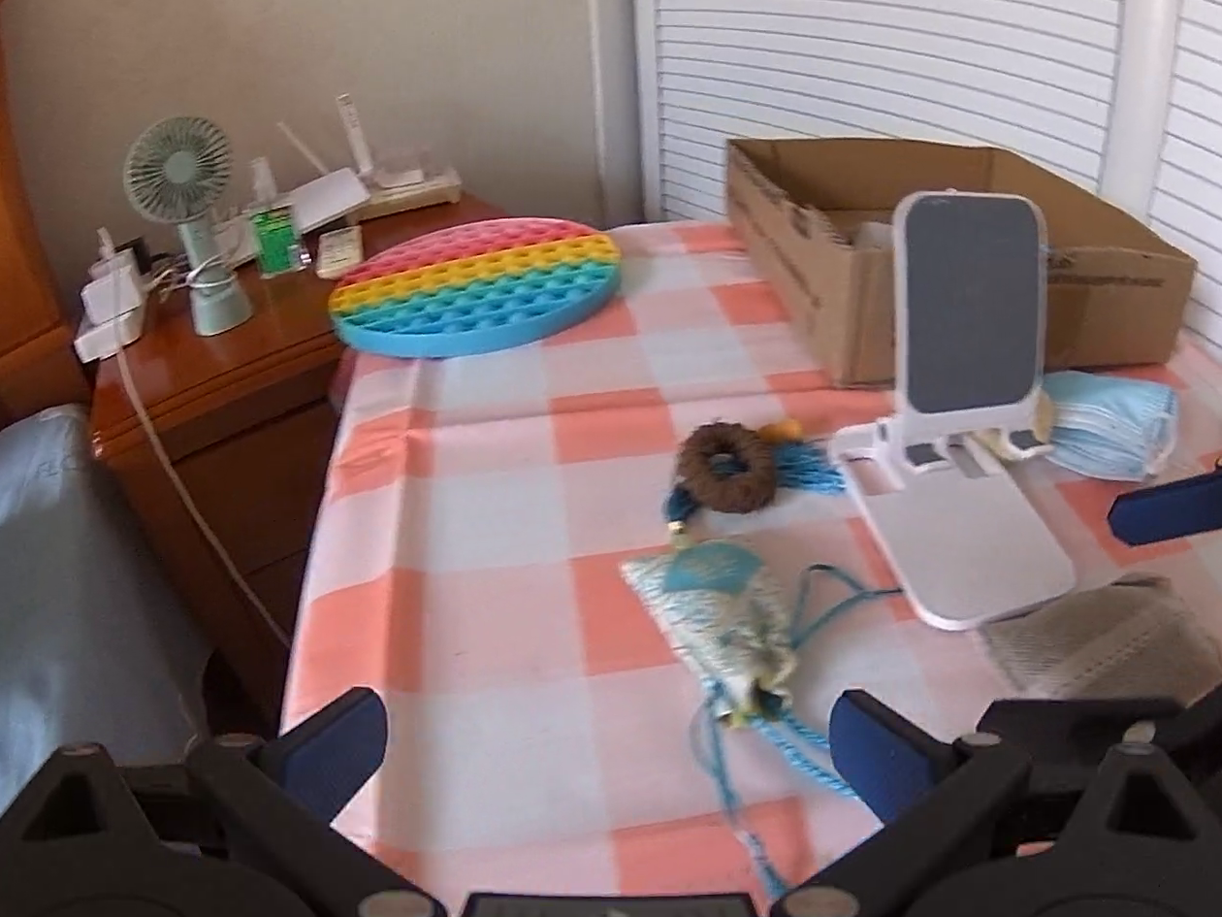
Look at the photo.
Going straight from the brown cardboard box seen at (808, 186) to the phone stand seen at (969, 550) covers 37.0 cm.
A gripper closing on the dark brown knitted hair scrunchie seen at (726, 493) needs an opening of about 4.0 cm.
Between the dark brown knitted hair scrunchie seen at (726, 493) and the brown cardboard box seen at (808, 186), the nearer to the camera turns out to be the dark brown knitted hair scrunchie.
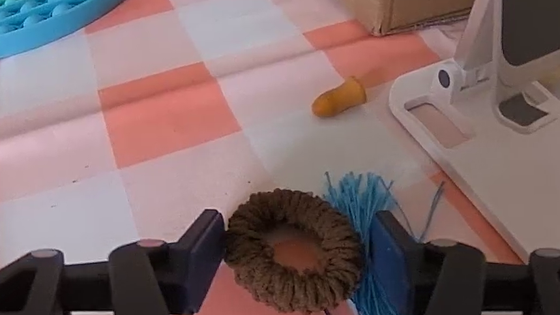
Going straight from the dark brown knitted hair scrunchie seen at (291, 290) to the phone stand seen at (537, 173) covers 11.3 cm.
Between the dark brown knitted hair scrunchie seen at (291, 290) and the phone stand seen at (537, 173), the nearer to the camera turns out to be the dark brown knitted hair scrunchie.
